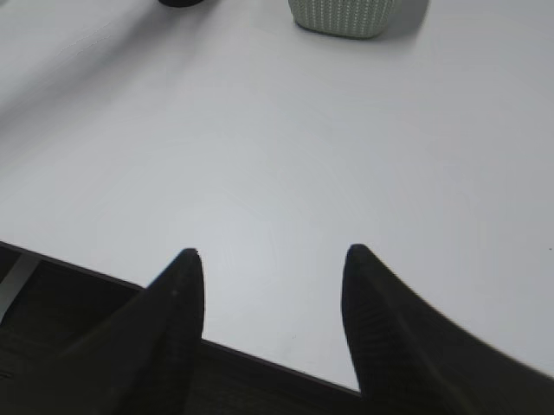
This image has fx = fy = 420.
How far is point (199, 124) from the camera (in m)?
0.45
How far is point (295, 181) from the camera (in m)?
0.41
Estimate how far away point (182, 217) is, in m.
0.39
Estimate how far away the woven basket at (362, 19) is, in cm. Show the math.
Physical size ≈ 11.4 cm
Edge pixels: (294, 19), (389, 19)
Size in the image = 389 - 294 = 95 px
Distance from the camera = focal length · physical size / size in the image = 420 · 11.4 / 95 = 50.4 cm
